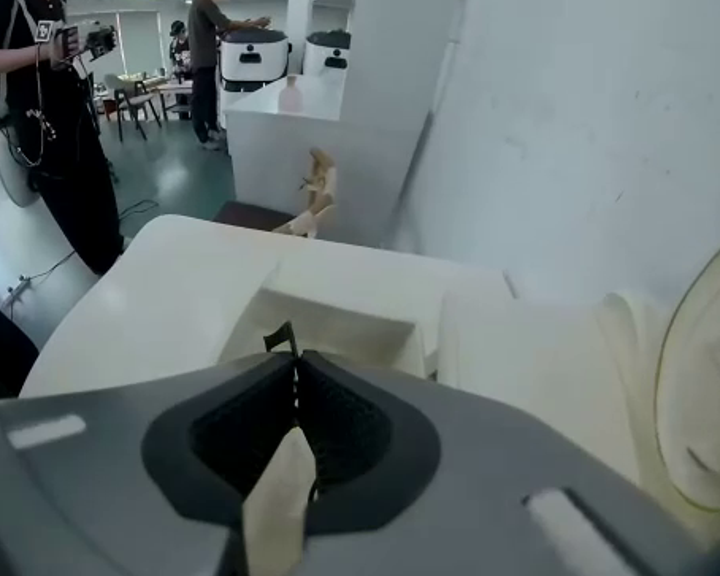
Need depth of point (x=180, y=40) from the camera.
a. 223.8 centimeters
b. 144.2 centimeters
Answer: b
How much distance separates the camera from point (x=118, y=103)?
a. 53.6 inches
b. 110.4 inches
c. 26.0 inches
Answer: a
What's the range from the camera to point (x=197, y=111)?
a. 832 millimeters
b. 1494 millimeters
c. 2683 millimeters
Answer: b
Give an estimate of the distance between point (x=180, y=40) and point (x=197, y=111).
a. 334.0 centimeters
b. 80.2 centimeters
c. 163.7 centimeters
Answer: c
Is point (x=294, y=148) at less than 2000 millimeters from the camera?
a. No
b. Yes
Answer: b
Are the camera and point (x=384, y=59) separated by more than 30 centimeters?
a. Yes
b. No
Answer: a
